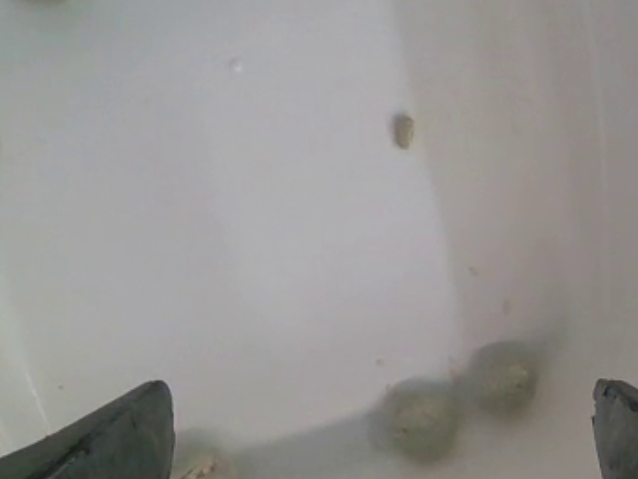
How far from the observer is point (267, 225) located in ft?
1.160

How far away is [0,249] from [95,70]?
9.5 cm

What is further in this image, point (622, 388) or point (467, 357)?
point (467, 357)

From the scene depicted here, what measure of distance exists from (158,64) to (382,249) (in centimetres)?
13.7

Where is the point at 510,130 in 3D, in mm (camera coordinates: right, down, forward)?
(96, -54, 354)

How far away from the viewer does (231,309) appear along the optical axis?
0.354m

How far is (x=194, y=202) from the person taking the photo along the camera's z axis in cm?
35.3

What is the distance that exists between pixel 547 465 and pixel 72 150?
26.8 cm

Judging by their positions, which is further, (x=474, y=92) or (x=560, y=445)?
(x=474, y=92)

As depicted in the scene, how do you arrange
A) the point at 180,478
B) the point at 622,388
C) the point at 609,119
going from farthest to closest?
the point at 180,478, the point at 609,119, the point at 622,388

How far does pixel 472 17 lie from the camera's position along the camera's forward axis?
35.2 cm

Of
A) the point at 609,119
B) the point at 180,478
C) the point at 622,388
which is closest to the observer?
the point at 622,388

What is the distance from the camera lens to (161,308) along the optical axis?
35.4cm

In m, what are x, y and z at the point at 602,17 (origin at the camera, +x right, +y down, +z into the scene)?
(0.119, -0.093, 0.298)

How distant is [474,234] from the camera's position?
355mm

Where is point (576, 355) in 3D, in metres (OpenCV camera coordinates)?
(0.133, 0.060, 0.352)

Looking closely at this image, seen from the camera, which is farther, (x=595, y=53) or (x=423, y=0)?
(x=423, y=0)

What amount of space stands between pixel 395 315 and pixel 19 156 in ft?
0.634

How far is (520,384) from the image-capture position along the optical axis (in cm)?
34.8

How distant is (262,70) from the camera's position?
35.2 cm

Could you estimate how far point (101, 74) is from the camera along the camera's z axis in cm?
35.1

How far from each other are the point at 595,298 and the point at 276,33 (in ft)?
0.675

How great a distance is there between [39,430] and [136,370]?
54 mm
